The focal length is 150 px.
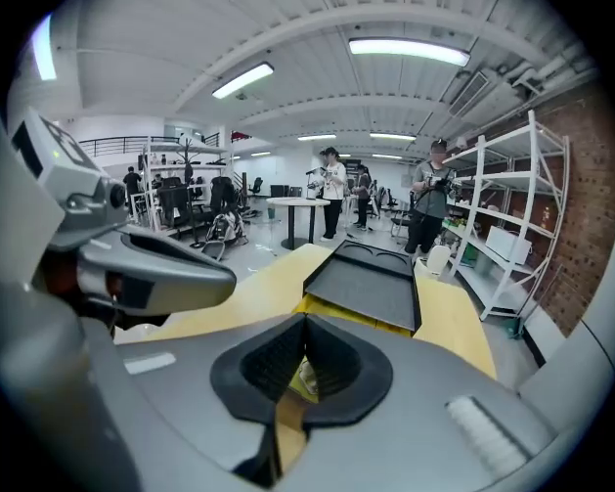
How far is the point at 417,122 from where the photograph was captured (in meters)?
10.307

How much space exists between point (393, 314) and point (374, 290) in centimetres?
26.4

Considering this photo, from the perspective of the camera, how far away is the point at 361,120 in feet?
41.685

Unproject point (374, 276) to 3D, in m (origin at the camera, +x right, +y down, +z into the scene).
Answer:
(0.654, 0.297, 1.353)

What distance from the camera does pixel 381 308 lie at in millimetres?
1007

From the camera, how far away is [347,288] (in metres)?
1.201

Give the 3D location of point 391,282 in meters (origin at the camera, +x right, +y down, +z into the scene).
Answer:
(0.799, 0.348, 1.284)

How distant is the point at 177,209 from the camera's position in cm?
833.0

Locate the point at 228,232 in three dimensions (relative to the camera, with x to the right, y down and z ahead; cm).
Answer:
(-483.9, -81.8, 838.9)

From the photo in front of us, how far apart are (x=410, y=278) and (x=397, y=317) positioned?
0.565 m

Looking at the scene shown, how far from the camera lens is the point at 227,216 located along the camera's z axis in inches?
339.92

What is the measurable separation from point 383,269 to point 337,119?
1851.0 centimetres

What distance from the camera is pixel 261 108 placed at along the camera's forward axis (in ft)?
36.470

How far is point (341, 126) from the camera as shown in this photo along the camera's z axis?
14.660 meters

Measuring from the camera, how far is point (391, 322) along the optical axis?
0.887 meters
